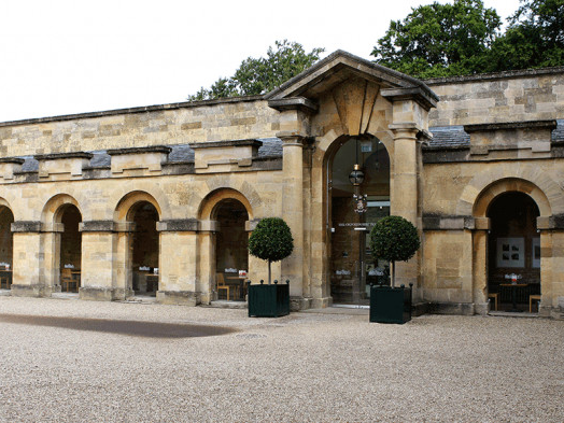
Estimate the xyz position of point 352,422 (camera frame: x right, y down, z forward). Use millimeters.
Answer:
(702, 2104, 6690)

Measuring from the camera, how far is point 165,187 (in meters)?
20.8

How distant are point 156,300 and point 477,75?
484 inches

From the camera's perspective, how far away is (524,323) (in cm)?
1529

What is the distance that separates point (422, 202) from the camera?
17.3 m

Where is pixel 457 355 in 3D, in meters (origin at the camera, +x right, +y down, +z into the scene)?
(2.83, 2.32, 10.84)

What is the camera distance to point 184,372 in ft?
30.0

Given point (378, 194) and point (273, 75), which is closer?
point (378, 194)

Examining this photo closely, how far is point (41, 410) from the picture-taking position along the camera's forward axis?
23.1 feet

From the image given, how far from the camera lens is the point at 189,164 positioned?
2045 centimetres

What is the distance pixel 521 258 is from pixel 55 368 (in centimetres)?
1565

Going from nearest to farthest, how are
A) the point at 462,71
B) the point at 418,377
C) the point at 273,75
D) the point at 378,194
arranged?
the point at 418,377 < the point at 378,194 < the point at 462,71 < the point at 273,75

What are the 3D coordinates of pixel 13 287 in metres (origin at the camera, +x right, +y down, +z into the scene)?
(-9.38, 2.67, 23.05)

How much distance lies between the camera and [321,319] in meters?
15.9

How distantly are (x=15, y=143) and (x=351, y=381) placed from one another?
76.1 ft

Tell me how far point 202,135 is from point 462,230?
435 inches

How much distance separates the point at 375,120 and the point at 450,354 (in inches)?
312

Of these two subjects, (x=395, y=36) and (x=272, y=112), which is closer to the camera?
(x=272, y=112)

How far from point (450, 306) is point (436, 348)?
5.63 m

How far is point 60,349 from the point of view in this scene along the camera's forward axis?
1126 cm

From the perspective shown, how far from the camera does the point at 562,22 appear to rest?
34.5 metres

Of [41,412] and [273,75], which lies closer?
[41,412]

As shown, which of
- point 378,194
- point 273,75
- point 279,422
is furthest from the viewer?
point 273,75
